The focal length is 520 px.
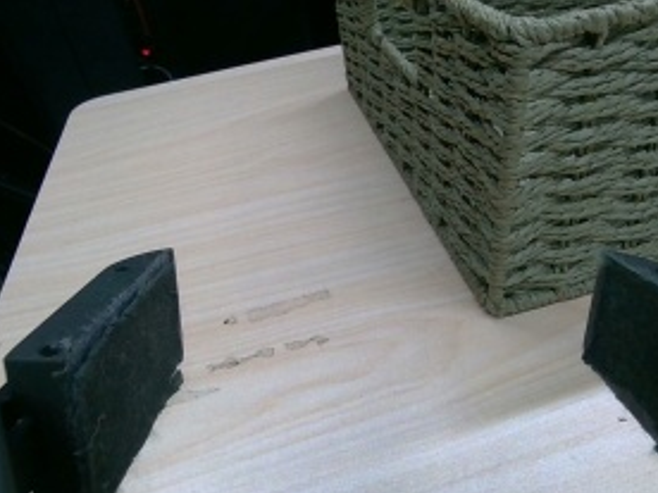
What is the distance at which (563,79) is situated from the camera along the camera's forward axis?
16.2 centimetres

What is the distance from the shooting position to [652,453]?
170 mm

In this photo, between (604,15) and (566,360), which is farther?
(566,360)

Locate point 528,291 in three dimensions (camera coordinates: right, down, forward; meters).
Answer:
(0.082, 0.019, 0.212)

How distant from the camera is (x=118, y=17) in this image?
1.005 meters

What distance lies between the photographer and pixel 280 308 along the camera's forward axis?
24.5 centimetres

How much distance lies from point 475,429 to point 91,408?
0.150 metres

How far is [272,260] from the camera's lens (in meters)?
0.271

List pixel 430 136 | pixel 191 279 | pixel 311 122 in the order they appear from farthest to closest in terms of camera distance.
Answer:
pixel 311 122 → pixel 191 279 → pixel 430 136

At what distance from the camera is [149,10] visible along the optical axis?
1039mm

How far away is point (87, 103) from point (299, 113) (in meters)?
0.209

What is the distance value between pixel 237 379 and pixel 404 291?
3.33 inches

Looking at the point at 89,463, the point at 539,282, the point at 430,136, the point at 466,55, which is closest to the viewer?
the point at 89,463

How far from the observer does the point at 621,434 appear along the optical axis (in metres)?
0.176

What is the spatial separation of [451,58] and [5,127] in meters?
1.076

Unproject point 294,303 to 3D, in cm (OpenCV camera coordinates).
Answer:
(-1.6, 2.7, 24.7)

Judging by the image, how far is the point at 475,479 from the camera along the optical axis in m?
0.172

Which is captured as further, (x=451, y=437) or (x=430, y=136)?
(x=430, y=136)

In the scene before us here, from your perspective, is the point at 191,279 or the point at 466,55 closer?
the point at 466,55

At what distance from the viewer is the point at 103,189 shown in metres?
0.352

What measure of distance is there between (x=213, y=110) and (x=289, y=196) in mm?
148

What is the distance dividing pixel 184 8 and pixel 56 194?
81.6 centimetres

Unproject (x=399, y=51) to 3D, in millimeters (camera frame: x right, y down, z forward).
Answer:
(39, -109, 287)
